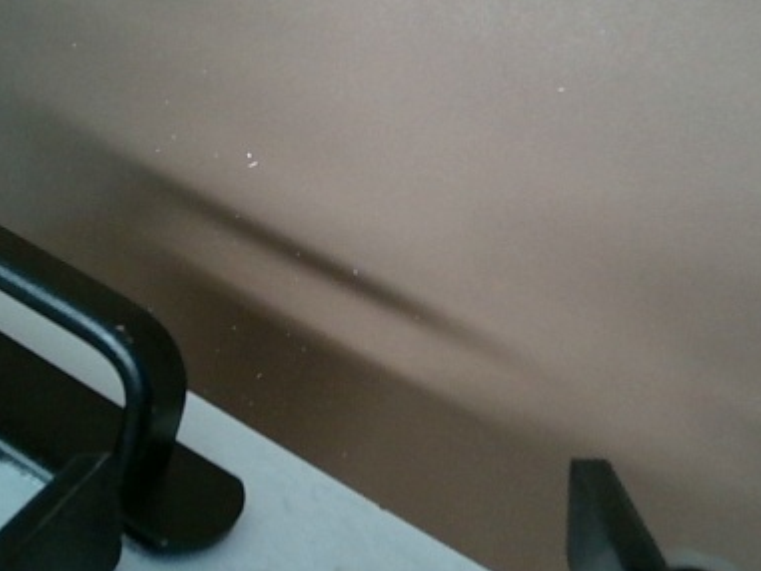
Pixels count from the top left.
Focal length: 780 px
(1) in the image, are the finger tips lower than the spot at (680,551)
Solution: No.
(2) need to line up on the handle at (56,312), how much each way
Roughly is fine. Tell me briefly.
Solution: Roughly 2 inches left and 2 inches up.
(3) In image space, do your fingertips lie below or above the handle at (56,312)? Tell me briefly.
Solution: The fingertips appear below the handle at (56,312) in the image.
